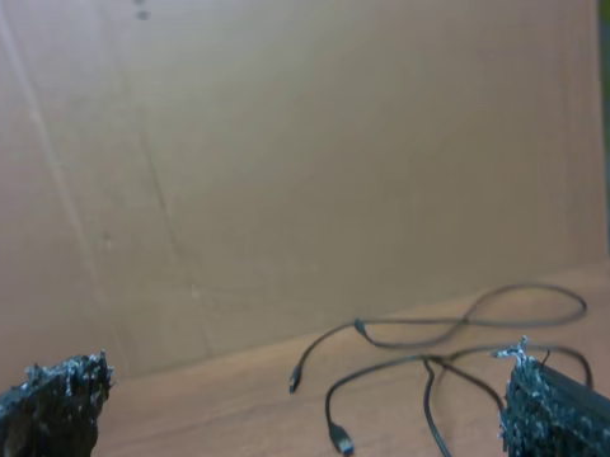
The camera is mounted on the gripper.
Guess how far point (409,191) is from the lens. 623 millimetres
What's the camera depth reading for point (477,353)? 504 millimetres
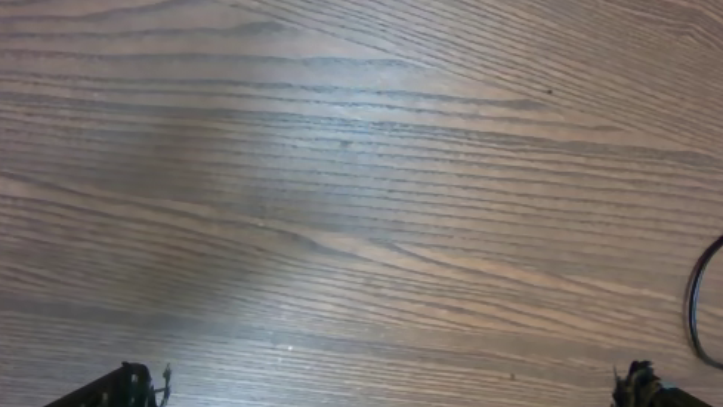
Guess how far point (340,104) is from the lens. 313 millimetres
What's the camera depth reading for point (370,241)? 329 millimetres
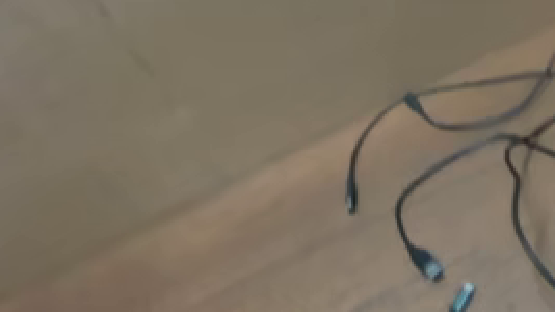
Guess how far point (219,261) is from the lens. 756 millimetres
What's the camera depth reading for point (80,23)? 710 millimetres
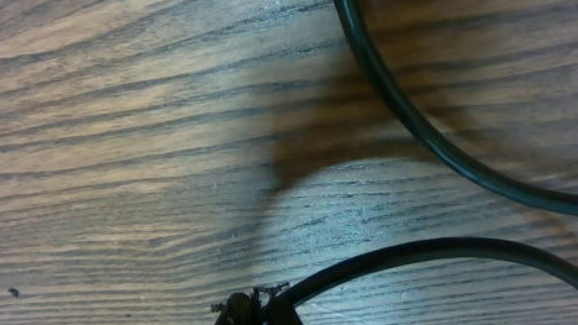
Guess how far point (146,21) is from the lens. 101 millimetres
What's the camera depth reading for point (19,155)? 126 millimetres
